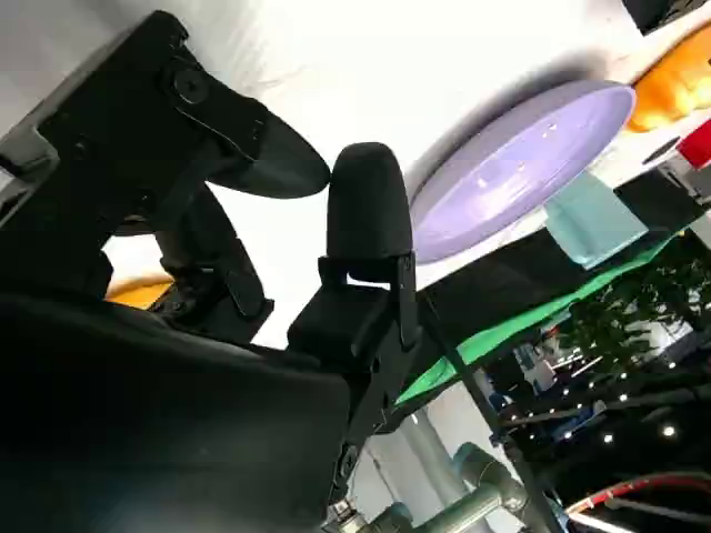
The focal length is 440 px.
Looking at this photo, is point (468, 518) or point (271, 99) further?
point (468, 518)

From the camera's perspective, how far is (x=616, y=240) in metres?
0.468

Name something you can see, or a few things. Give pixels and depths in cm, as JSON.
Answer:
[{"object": "plate", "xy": [522, 167], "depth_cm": 35.9}]

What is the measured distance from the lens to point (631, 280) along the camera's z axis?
4.114 meters

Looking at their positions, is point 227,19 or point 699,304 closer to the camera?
point 227,19

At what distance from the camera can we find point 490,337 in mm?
1008

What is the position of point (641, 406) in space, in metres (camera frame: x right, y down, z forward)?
(3.162, 1.511, 4.771)

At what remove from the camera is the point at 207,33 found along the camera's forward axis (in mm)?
130

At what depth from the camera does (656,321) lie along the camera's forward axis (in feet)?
13.508

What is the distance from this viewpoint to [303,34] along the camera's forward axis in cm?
14.7

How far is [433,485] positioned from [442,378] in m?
0.982

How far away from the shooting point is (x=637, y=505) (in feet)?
15.020

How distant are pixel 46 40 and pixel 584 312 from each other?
4.782 m

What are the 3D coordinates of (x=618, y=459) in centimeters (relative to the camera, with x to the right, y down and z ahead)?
(295.2, 212.6, 485.0)

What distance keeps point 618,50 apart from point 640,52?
38 mm

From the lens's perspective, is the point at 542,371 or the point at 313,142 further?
the point at 542,371

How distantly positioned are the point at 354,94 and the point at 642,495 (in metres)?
6.017

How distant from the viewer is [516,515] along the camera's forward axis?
56.94 inches
